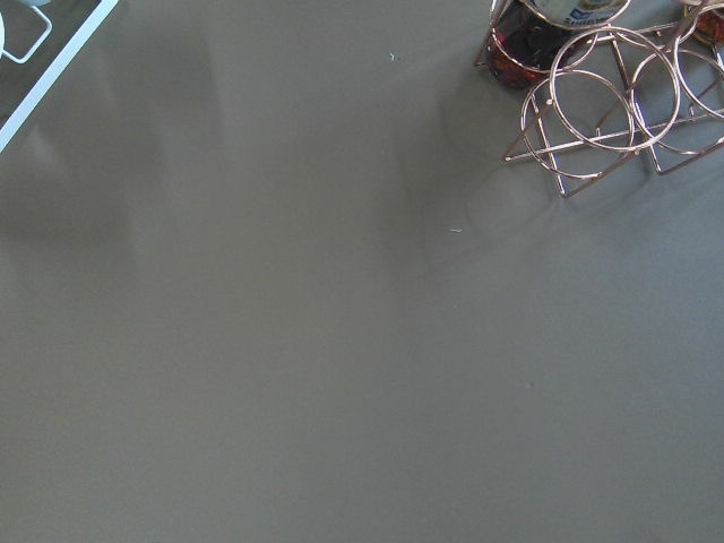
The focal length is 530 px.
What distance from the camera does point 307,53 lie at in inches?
18.05

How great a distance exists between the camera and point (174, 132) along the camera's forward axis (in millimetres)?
445

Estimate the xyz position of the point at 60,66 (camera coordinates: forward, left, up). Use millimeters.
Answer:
(446, 257, 178)

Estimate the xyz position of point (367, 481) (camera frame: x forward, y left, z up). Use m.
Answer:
(0.415, -0.004, -0.163)

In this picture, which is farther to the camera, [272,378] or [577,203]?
[577,203]

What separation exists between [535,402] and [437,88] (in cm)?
27.8

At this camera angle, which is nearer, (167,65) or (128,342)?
(128,342)

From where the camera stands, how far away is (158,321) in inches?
16.72

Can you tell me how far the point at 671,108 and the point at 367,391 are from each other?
36.6cm

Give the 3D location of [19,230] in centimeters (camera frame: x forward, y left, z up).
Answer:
(43.0, 28.1, 3.6)

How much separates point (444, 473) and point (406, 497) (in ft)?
0.11

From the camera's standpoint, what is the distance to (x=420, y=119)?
45.5 centimetres

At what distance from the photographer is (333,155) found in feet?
1.47

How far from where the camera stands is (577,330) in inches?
17.18

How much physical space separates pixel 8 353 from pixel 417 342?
1.075 ft

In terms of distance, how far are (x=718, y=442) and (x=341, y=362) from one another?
31.6 cm

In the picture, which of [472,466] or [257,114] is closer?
[472,466]

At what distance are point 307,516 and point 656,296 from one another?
0.34 meters

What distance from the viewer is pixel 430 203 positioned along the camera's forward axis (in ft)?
1.46

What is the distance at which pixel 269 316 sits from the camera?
42.9cm

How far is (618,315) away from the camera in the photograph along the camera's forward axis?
439 millimetres
